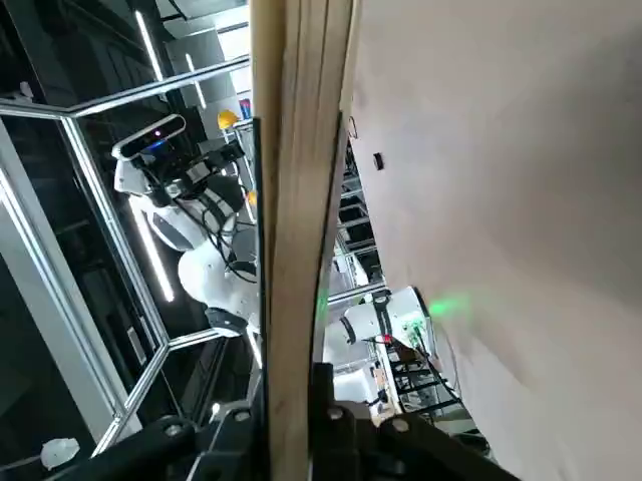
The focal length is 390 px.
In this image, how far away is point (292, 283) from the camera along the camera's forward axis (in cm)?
9.7

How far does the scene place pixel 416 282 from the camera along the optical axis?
1246 millimetres

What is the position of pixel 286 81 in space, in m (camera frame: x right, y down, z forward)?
(-0.008, -0.034, 0.081)

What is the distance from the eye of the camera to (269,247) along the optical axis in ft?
0.30

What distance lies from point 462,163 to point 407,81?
0.26m

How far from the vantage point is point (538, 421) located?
62.9 cm

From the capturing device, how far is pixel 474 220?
0.66 meters

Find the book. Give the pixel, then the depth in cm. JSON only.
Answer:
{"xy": [296, 200], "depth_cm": 9.1}

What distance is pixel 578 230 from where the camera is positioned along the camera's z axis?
0.41 meters

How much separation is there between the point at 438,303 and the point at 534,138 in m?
0.68

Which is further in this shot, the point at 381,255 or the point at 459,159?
the point at 381,255

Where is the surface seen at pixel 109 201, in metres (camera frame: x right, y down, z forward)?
(-0.971, -0.185, 1.765)

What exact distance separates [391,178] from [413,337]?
0.50 metres

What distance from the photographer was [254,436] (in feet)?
0.34

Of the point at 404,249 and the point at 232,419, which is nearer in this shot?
the point at 232,419

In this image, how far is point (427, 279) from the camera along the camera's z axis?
1.09 metres

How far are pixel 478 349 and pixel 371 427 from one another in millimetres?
800
